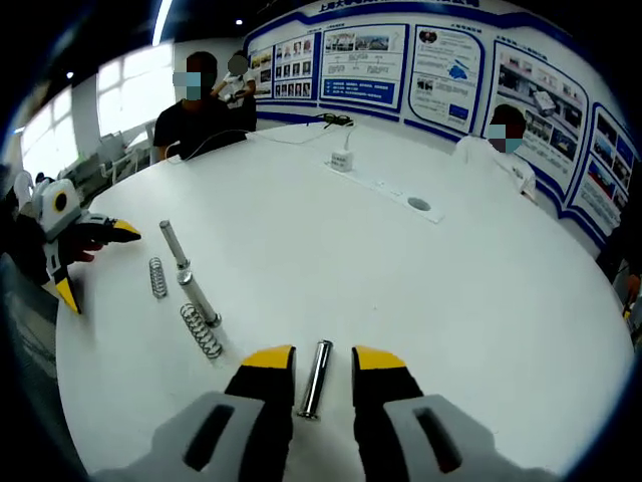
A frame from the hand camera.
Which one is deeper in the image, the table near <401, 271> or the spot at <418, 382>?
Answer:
The table near <401, 271>.
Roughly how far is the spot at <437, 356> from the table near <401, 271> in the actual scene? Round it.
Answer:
Around 10 centimetres.
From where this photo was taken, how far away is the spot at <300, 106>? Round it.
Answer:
Around 258 centimetres.
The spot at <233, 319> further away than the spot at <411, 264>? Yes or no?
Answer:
No.
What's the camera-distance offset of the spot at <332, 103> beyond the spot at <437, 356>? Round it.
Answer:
Around 205 centimetres.
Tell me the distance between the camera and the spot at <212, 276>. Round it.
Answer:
Around 19 centimetres.
